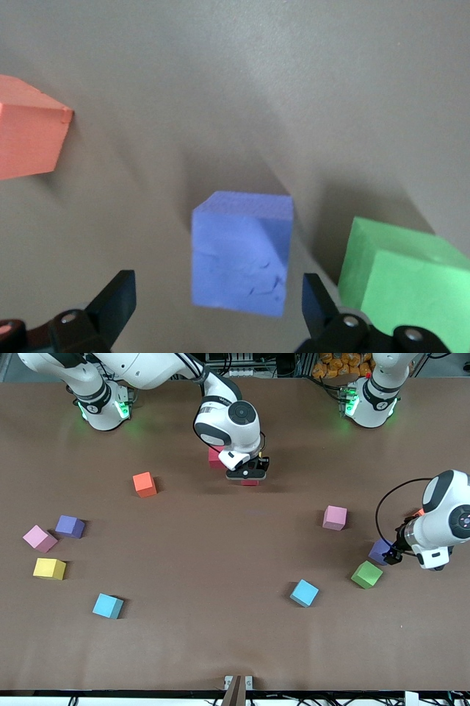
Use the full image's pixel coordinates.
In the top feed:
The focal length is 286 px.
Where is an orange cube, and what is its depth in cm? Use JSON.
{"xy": [29, 132], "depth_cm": 20.6}
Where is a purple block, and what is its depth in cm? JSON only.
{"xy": [242, 254], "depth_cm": 17.1}
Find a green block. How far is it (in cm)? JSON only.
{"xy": [400, 282], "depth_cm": 15.7}
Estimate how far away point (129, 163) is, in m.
0.24
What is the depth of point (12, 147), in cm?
19.9
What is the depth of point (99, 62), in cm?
22.4
